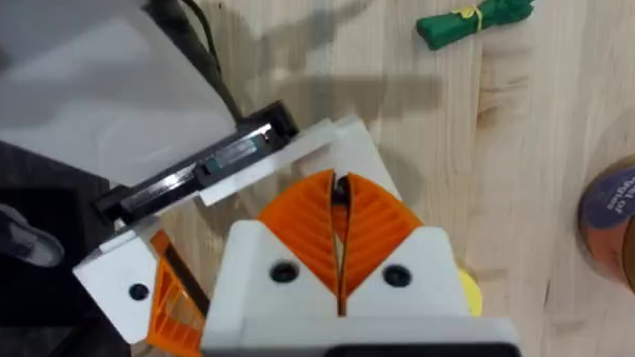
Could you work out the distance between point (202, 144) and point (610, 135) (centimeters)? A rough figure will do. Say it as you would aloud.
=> thirty-nine centimetres
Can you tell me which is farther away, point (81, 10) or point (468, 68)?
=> point (468, 68)
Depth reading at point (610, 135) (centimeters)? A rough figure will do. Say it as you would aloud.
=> thirty-six centimetres
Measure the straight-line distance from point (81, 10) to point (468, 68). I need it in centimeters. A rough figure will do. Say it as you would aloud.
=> thirty-three centimetres
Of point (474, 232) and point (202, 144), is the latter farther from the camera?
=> no
